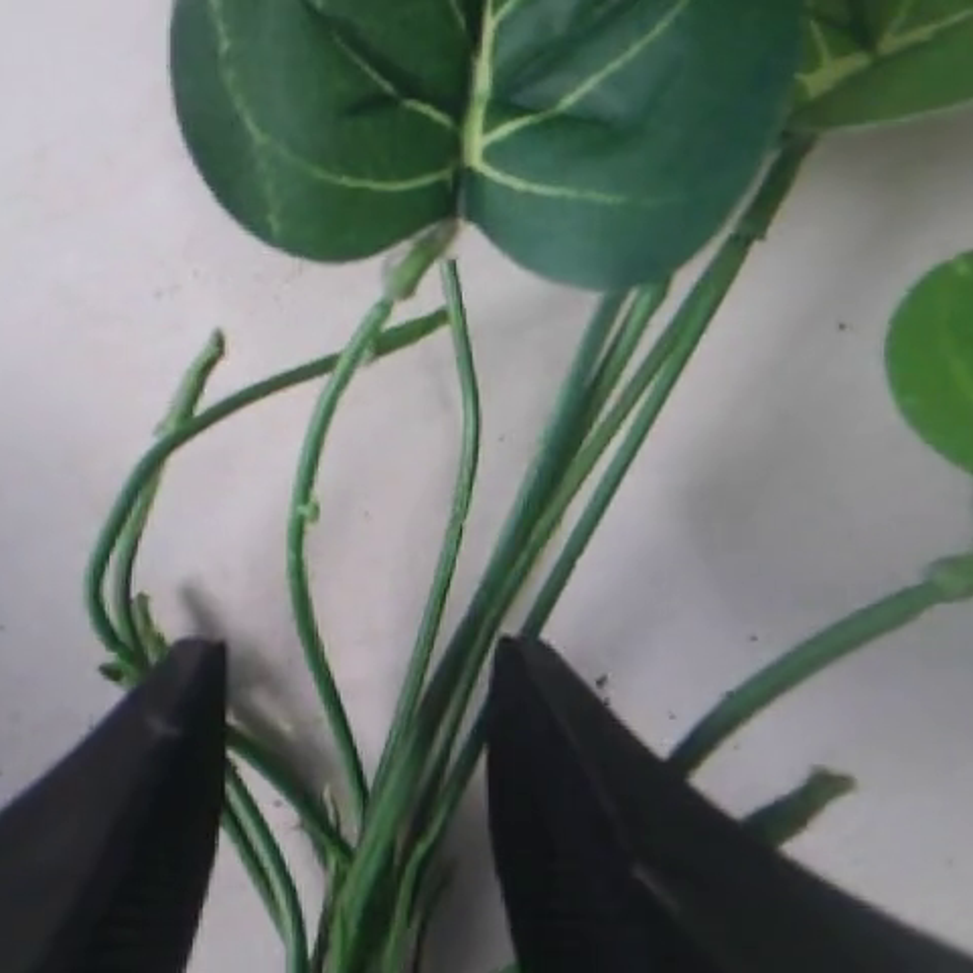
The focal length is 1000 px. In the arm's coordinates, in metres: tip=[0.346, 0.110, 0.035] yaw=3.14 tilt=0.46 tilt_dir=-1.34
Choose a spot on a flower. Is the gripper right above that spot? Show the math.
Flower: pixel (434, 611)
Spot straight below the gripper: (393, 656)
Offset right in the picture ≈ 0.008 m
Offset up in the picture ≈ 0.009 m
Picture right, in the arm's axes = (cos(yaw), sin(yaw)) = (cos(3.14), sin(3.14)) = (-1.000, 0.002)
Picture up, in the arm's axes = (-sin(yaw), cos(yaw)) = (-0.002, -1.000)
Move = offset right * picture right + offset up * picture up = 0.008 * (-1.000, 0.002) + 0.009 * (-0.002, -1.000) = (-0.008, -0.009) m
New position = tip + move = (0.346, 0.110) + (-0.008, -0.009) = (0.338, 0.101) m
Distance to move = sqrt((-0.008)^2 + (-0.009)^2) = 0.012 m
Lined up (within 0.02 m)? 0.012 < 0.02, so yes
